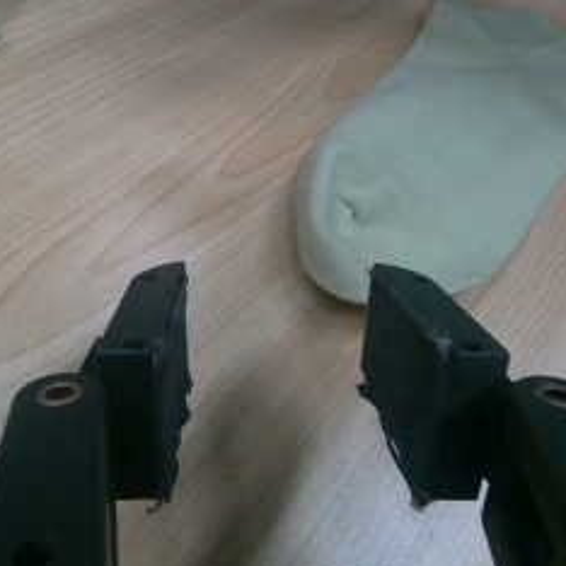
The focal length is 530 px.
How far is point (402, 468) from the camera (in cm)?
8.4
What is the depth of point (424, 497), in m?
0.079
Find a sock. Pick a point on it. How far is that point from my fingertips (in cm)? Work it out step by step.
Where the fingertips would meet: at (274, 325), depth ≈ 11.4 cm
Sock: at (439, 163), depth ≈ 17.0 cm
Ahead = object depth − fingertip depth = 17.0 − 11.4 = 5.6 cm
Right of the fingertips ≈ 5.8 cm
Down from the fingertips ≈ -4.9 cm
Total distance = √(ahead² + right² + down²) = √(5.6² + 5.8² + (-4.9)²) = 9.4 cm
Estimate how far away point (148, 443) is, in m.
0.074
